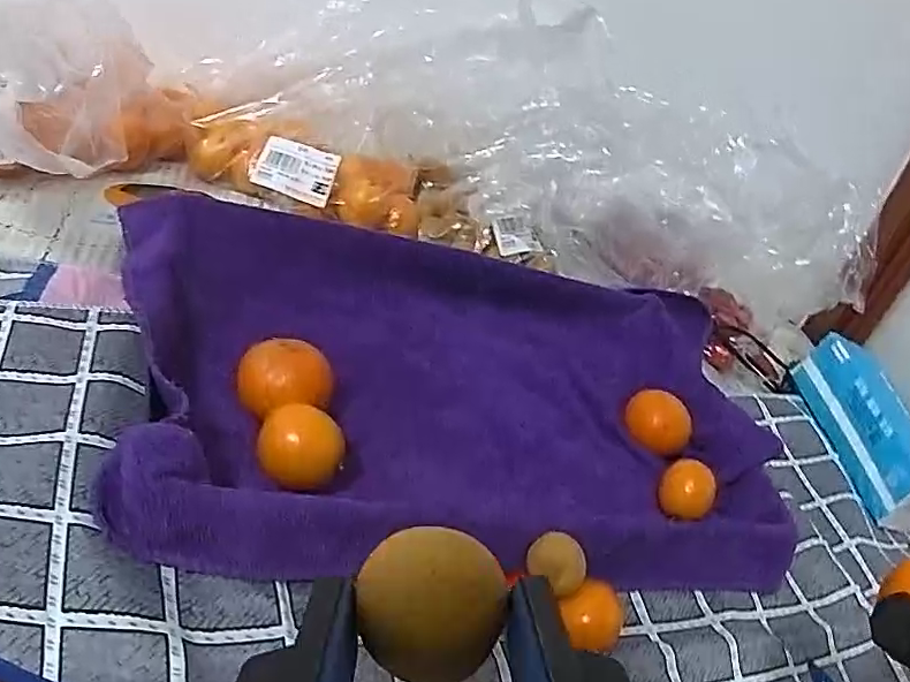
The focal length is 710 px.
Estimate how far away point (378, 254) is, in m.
0.405
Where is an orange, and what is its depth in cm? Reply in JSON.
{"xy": [297, 445], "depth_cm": 26.9}
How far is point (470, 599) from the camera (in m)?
0.112
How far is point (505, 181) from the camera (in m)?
0.479
